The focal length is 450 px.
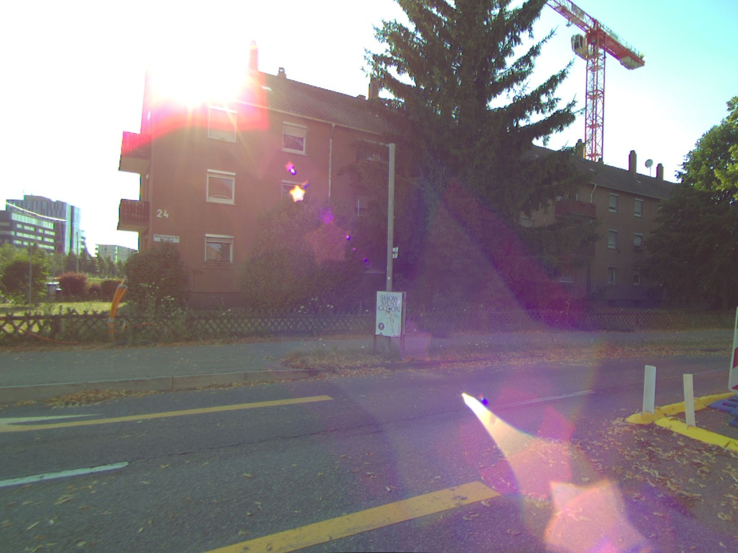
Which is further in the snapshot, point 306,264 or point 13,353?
point 306,264

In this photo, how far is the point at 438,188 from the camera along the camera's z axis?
50.6 feet

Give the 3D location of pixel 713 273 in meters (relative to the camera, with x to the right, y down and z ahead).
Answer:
(21.49, -0.17, 27.66)

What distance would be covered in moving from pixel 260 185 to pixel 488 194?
35.4ft

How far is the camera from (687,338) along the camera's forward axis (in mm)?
12438

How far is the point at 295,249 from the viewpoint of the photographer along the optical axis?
16918 millimetres

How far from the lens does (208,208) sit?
67.0 feet

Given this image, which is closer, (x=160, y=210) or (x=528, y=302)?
(x=528, y=302)

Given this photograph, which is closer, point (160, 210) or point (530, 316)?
point (530, 316)

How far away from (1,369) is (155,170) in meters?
14.5

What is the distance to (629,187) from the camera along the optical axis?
120 ft

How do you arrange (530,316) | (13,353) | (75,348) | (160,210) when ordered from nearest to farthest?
1. (13,353)
2. (75,348)
3. (530,316)
4. (160,210)

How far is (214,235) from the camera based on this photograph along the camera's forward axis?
20690mm

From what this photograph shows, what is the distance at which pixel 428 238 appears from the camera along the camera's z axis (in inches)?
620

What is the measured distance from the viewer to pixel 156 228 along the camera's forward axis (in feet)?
63.7

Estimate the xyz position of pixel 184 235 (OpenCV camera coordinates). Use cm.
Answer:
(-797, -172, 1993)

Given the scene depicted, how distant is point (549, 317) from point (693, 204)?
70.1ft

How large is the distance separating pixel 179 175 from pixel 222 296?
533 centimetres

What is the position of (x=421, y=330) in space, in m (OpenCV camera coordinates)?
(1.47, 1.44, 12.60)

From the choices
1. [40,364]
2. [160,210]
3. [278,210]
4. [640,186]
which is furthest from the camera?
[640,186]

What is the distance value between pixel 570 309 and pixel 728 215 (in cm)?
1960

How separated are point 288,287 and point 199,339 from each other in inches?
264

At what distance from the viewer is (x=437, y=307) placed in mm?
15076
